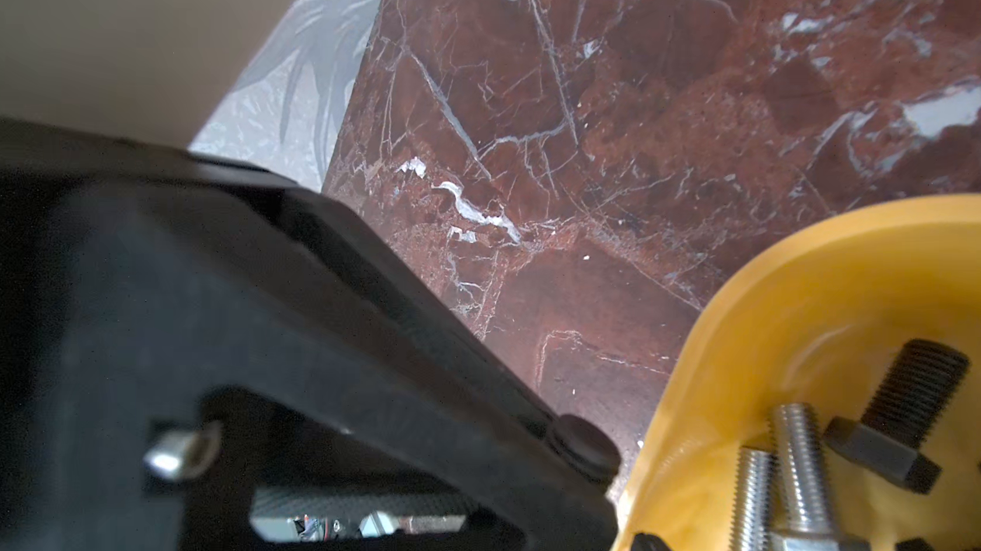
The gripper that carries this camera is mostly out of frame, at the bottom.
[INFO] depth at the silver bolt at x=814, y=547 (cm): 12.2
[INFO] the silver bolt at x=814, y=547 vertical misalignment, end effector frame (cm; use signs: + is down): 2.4
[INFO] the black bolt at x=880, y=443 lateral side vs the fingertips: right
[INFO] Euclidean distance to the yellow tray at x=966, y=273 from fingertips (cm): 13.0
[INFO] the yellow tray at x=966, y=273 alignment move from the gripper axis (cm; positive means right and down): [11.3, -5.4]
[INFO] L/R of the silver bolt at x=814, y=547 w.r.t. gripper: right
